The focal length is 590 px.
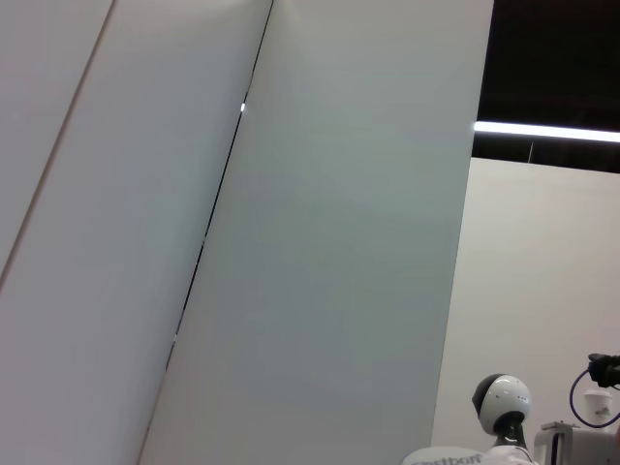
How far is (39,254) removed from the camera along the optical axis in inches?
22.47

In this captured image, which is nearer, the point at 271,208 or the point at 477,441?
the point at 271,208

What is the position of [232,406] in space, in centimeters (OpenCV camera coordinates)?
(-10.2, 24.6, 84.9)

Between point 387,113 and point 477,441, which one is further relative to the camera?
point 477,441

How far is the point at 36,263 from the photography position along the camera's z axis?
0.57 meters

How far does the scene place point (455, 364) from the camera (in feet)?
9.09

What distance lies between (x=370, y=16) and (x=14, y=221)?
2.422ft

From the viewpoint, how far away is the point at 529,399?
2.04m

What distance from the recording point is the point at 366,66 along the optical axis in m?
1.01

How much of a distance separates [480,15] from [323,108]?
0.31m

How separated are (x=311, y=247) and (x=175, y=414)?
1.033 ft

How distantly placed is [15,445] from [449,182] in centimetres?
66.8

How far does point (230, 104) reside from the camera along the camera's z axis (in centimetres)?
97.9

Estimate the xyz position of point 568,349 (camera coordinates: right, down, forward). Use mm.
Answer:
(1218, 527, 2744)

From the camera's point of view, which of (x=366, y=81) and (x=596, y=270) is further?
(x=596, y=270)

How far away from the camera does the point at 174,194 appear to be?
828 millimetres

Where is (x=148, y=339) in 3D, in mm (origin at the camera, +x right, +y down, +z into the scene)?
(-213, 144, 817)

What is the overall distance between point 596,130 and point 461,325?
1.92 m

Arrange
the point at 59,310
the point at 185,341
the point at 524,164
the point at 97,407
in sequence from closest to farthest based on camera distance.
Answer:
the point at 59,310 → the point at 97,407 → the point at 185,341 → the point at 524,164

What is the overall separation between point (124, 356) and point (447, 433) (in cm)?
221.0

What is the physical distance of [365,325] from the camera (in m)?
0.86

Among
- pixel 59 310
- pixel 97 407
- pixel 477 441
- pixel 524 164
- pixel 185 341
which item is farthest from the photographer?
pixel 524 164

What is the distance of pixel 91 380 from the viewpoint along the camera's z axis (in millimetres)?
689
